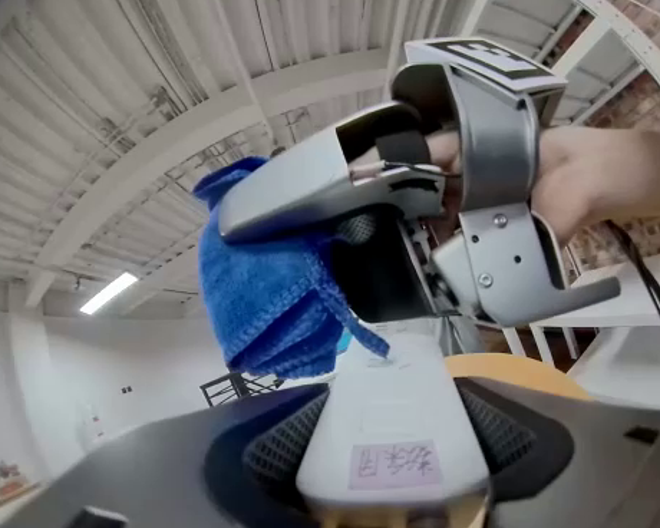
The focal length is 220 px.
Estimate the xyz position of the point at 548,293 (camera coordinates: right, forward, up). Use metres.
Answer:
(0.071, 0.048, -0.009)

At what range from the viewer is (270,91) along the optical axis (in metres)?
1.335

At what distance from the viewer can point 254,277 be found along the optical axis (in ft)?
0.294

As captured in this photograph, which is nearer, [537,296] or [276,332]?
[537,296]

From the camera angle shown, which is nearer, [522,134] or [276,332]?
[522,134]

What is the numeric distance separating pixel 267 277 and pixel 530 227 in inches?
3.89

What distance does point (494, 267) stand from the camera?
5.8 cm

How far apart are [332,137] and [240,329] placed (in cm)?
8.1

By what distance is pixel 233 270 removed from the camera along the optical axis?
94 millimetres

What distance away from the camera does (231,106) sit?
1.355 m

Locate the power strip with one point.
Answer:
[392,456]

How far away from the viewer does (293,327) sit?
8.7cm

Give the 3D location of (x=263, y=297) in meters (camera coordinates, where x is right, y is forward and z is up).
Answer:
(-0.027, 0.087, -0.013)

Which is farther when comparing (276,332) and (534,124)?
(276,332)

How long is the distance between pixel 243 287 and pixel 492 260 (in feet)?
0.313

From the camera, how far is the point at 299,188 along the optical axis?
7.4 cm

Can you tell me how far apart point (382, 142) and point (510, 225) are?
53 mm

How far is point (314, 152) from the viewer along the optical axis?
0.073 meters
